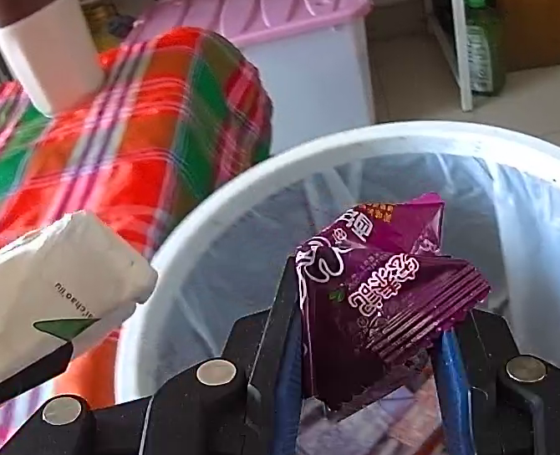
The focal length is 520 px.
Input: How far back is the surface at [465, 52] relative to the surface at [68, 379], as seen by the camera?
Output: 74.9cm.
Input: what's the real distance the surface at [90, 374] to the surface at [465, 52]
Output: 97.9cm.
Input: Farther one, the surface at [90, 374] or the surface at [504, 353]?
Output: The surface at [90, 374].
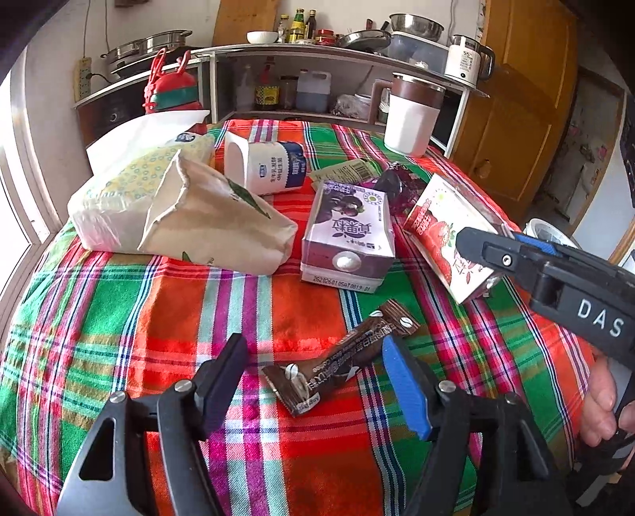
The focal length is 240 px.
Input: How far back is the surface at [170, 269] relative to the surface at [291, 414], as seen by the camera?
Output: 4.6cm.
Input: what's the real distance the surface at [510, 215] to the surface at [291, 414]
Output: 178.5cm.
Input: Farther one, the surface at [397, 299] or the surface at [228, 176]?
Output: The surface at [228, 176].
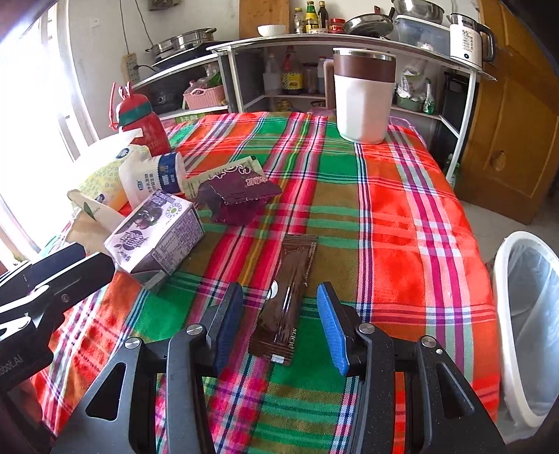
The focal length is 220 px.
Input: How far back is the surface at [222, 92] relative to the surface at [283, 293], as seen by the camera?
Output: 66.5cm.
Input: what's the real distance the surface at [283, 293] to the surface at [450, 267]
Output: 13.0cm.
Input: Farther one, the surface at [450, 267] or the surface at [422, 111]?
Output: The surface at [422, 111].
